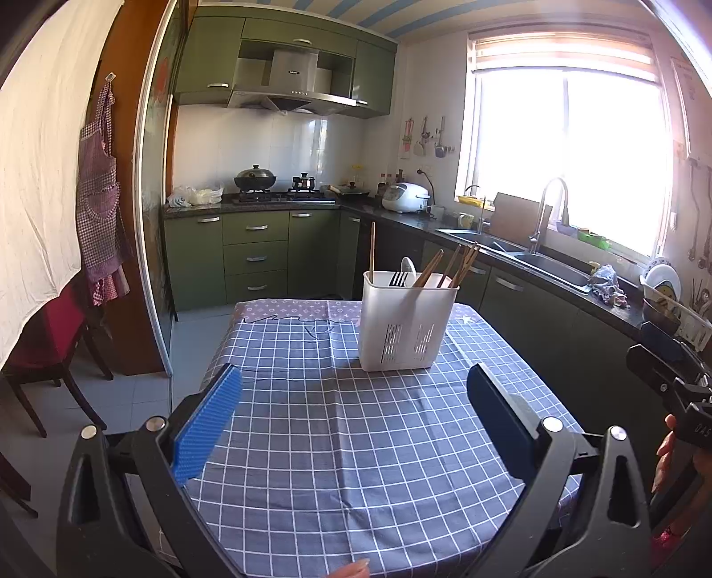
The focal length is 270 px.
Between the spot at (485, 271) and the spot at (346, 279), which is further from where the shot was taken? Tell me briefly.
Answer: The spot at (346, 279) sits farther back.
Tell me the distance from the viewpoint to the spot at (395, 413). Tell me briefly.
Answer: Depth: 14.3in.
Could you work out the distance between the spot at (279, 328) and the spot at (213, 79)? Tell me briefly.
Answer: Just about 73.4in.
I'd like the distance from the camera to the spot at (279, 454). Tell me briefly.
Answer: About 11.0in from the camera.
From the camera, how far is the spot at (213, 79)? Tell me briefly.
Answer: I'd estimate 49.4in.
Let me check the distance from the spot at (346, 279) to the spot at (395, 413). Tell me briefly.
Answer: ~69.2in
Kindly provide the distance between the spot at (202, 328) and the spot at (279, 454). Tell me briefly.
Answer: Roughly 67.0in.
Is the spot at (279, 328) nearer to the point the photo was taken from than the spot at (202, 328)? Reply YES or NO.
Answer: YES
